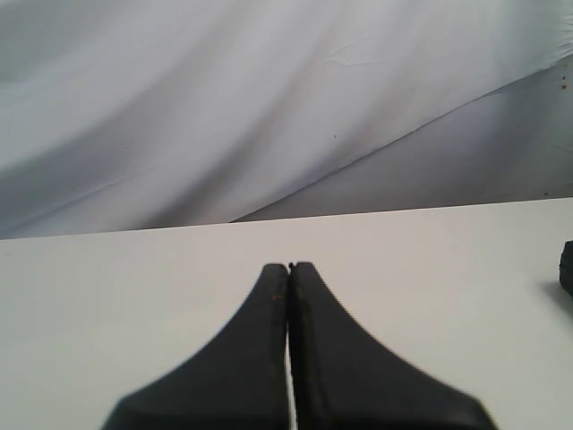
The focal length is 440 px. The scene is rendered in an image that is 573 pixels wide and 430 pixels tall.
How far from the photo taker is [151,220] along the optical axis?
37.66 inches

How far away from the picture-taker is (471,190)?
1056 millimetres

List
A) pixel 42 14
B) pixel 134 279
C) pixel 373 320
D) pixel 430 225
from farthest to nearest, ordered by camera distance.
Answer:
pixel 42 14
pixel 430 225
pixel 134 279
pixel 373 320

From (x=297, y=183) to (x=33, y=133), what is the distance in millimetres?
535

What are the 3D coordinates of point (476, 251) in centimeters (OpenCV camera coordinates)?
(25.4, 7.4, 58.7)

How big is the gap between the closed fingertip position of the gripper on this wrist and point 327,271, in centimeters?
45.0

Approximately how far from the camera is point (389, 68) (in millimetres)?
919

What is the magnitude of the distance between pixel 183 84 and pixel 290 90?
21.2cm

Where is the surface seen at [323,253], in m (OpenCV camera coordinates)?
(0.053, 0.080, 0.606)

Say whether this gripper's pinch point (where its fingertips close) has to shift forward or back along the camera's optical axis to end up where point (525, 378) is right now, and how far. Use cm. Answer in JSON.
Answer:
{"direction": "forward", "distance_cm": 25.9}

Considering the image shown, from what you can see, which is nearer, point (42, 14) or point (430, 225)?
point (430, 225)

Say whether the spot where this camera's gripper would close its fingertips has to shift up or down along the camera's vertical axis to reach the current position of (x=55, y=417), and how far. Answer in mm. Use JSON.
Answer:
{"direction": "down", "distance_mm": 156}

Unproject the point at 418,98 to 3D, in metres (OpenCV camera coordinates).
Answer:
(0.287, -0.207, 0.952)

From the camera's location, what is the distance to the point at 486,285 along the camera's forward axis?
513 mm

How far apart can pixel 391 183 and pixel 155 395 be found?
99.7 centimetres

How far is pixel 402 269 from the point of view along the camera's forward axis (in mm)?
557

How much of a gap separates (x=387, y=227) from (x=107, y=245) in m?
0.426

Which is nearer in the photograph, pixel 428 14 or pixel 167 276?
pixel 167 276

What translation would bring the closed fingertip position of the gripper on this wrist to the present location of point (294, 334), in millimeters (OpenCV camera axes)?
(0, 0, -19)

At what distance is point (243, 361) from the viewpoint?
0.070m

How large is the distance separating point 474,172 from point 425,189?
119 millimetres

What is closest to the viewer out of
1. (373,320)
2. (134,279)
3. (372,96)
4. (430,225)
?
(373,320)

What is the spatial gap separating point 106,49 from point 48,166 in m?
0.258

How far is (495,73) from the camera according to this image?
955 millimetres

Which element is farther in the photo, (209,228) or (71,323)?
(209,228)

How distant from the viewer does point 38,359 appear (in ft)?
1.459

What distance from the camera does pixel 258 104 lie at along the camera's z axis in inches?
35.36
